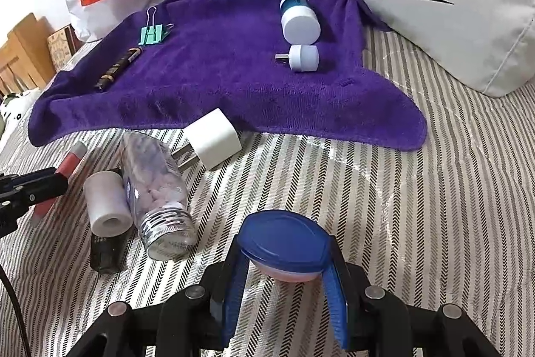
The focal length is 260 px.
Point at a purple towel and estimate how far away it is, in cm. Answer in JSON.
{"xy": [228, 86], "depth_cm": 15.8}
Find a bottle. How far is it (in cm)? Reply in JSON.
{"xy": [158, 191], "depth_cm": 13.0}
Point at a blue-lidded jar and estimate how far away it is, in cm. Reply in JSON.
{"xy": [284, 242], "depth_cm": 9.3}
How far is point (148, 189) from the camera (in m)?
0.13
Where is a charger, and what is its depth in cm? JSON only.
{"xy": [211, 138], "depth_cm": 15.4}
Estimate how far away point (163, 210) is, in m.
0.13
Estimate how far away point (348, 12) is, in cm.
22.4
